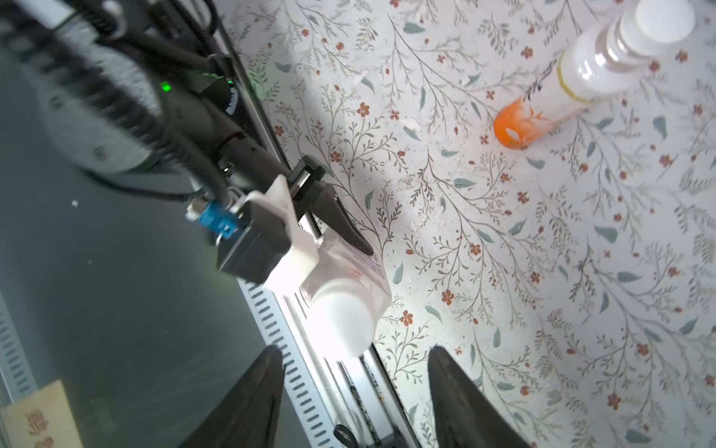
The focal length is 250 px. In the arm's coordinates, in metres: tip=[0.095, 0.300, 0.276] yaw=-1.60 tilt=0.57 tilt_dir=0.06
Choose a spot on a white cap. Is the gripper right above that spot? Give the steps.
White cap: pixel (351, 333)
Going straight down, the gripper lands at: (362, 310)
Error right in the picture: about -0.008 m
Error up in the picture: about -0.014 m
Picture right, in the arm's axes = (cos(yaw), sin(yaw)) = (cos(-1.60), sin(-1.60)) = (-0.029, -1.000)
Picture up, in the arm's axes = (-sin(yaw), cos(yaw)) = (1.000, -0.029)
Move = error right * picture right + error up * picture up = -0.008 * (-0.029, -1.000) + (-0.014) * (1.000, -0.029) = (-0.014, 0.008) m
Target = tip + move = (0.095, 0.300) + (-0.014, 0.008) = (0.081, 0.308) m
Distance to move = sqrt((-0.014)^2 + 0.008^2) = 0.016 m
Lined up (within 0.02 m)? 0.016 < 0.02, so yes
